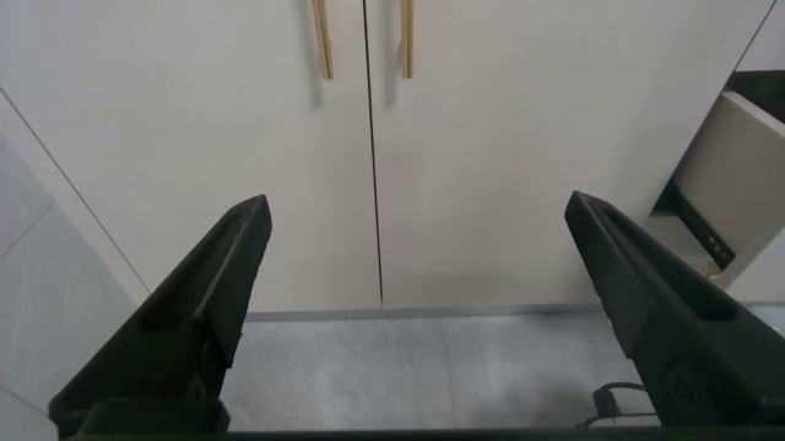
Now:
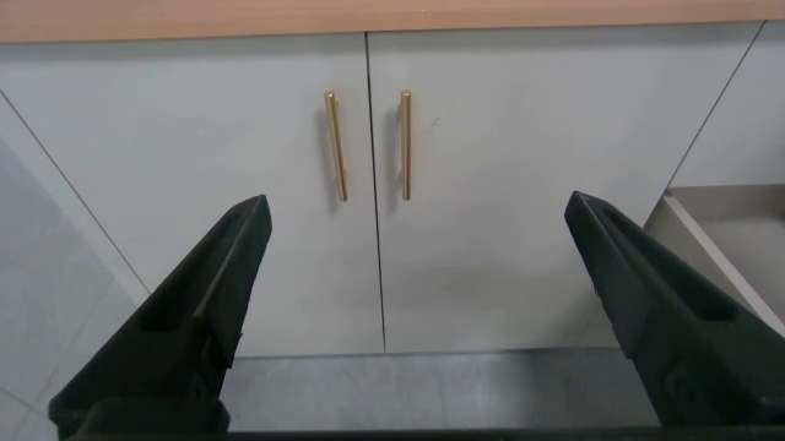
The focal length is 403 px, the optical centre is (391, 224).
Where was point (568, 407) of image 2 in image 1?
[594, 372]
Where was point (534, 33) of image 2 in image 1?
out of view
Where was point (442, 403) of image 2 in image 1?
[448, 369]
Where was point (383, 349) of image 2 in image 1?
[380, 306]
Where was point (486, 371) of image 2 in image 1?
[498, 333]
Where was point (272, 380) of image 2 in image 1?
[253, 344]
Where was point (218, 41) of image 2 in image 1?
out of view
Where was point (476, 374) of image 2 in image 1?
[487, 336]
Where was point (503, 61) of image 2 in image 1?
out of view
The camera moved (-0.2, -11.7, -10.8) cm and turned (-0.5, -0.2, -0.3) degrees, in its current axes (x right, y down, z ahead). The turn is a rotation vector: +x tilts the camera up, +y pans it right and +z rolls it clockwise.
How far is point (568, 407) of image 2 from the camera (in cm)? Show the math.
In image 1: (594, 372)
Lens distortion: small
Without the rotation = (594, 372) rotated by (0.5, 0.2, 0.3) degrees = (594, 369)
Disparity in y = 369 - 407 = -38 px
Pixels from centre = 369 - 224 = 145 px
Depth = (focal length × move down - pixels from centre × move ahead) / disparity = (403 × (-11.7) - 145 × (-10.8)) / (-38) = (-4715.1 - (-1566)) / (-38) = -3149.1 / (-38) = 82.9 cm
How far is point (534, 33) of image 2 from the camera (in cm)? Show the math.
In image 1: out of view, so can't triangulate
Depth by eye ≈ 42.0 cm
